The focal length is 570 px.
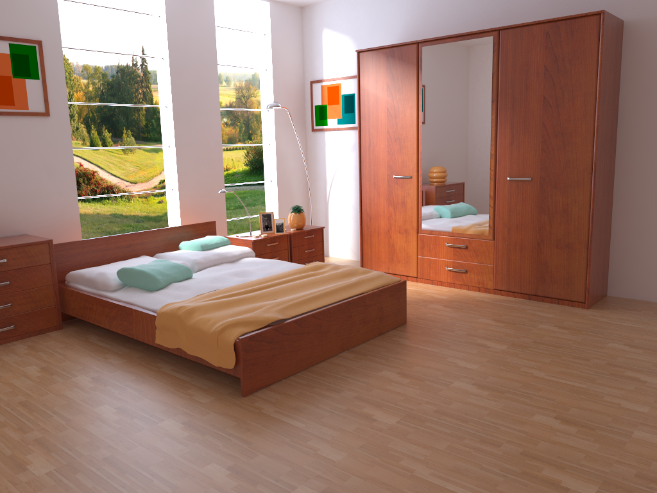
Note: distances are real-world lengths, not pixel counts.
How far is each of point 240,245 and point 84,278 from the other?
1.37 m

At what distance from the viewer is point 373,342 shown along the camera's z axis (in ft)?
11.3

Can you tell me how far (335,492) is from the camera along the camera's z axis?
1970 mm

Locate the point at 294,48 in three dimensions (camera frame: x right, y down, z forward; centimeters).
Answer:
(-35, -203, 584)

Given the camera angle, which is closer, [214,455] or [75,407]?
[214,455]

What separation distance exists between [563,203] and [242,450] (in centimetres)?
288

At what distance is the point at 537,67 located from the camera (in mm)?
3982

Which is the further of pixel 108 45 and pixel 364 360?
pixel 108 45

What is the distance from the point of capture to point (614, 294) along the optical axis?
14.1 ft

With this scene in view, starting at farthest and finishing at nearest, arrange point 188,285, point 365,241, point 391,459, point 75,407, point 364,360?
point 365,241
point 188,285
point 364,360
point 75,407
point 391,459

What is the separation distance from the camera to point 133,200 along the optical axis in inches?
269

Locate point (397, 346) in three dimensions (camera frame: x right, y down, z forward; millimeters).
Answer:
(408, 593, 3363)

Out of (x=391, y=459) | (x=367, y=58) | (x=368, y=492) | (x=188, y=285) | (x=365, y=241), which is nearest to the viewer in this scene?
(x=368, y=492)

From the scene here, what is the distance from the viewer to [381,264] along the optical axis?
5127mm

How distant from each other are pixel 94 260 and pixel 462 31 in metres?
3.48

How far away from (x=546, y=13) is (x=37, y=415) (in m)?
4.28

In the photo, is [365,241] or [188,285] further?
[365,241]

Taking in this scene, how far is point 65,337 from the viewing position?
369 cm

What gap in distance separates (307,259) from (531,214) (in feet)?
6.69

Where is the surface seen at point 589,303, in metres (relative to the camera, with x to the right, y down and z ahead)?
(1.84, 0.40, 4.01)

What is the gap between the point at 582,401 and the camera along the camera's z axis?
102 inches

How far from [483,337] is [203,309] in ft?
5.53

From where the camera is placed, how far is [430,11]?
4.94 meters
